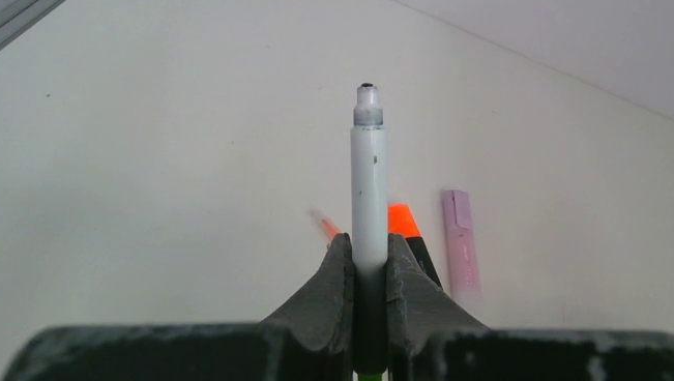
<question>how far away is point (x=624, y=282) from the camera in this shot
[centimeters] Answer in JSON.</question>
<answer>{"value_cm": 40.9}</answer>
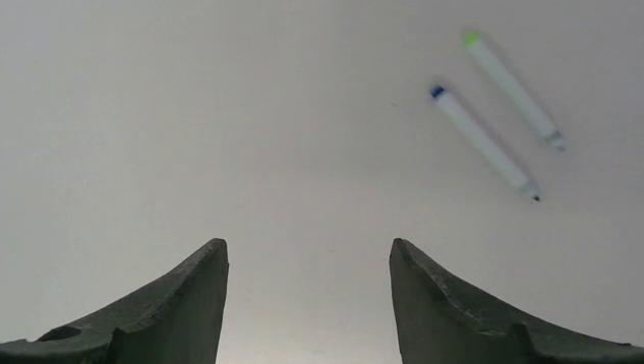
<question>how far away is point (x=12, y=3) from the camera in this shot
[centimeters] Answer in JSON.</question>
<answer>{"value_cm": 32.1}</answer>
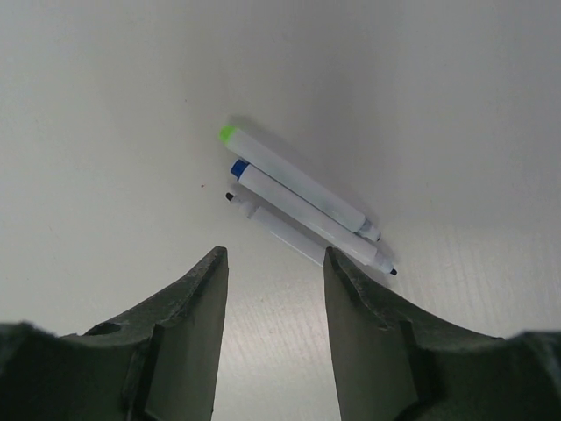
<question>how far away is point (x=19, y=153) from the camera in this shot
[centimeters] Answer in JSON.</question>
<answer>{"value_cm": 19.6}</answer>
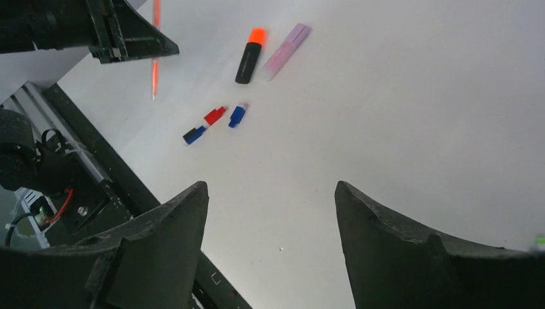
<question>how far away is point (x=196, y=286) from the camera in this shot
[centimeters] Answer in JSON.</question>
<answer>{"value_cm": 33.5}</answer>
